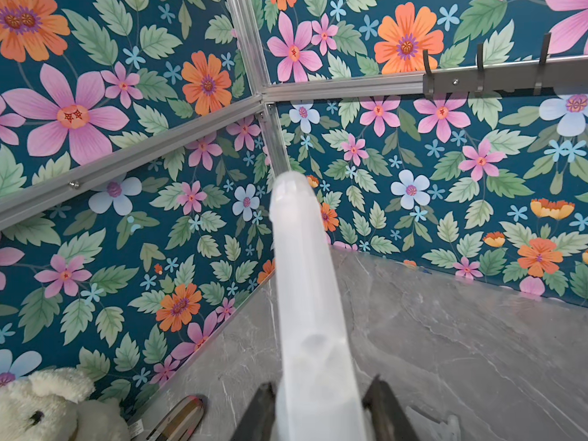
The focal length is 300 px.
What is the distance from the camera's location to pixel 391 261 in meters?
0.713

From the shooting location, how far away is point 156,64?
0.555 m

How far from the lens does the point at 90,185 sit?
1.592ft

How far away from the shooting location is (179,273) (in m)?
0.662

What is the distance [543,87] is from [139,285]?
743mm

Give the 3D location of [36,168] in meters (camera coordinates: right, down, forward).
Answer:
(-0.355, -0.067, 0.449)

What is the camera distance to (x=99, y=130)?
50.2 cm

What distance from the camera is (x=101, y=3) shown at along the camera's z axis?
48.0 centimetres

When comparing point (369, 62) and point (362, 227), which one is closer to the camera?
point (369, 62)

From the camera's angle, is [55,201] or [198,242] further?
[198,242]

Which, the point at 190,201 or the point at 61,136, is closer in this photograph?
the point at 61,136

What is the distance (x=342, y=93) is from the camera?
1.972ft

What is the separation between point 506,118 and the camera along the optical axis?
0.471 metres

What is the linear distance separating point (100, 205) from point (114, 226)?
0.041 m

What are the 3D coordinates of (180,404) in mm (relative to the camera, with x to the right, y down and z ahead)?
(-186, 285, 510)

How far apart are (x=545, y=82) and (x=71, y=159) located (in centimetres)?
68.1

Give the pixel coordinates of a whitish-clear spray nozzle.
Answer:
(307, 293)

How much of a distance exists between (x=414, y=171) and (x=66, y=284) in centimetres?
64.7
